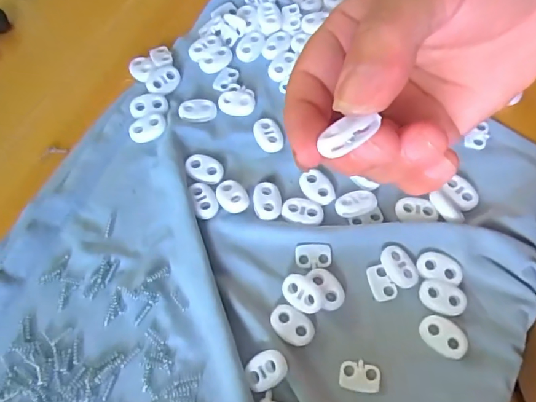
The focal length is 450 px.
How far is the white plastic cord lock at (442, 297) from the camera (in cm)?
22.0
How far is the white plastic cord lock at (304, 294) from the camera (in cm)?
22.2
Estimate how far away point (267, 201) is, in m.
0.242
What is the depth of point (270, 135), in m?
0.260
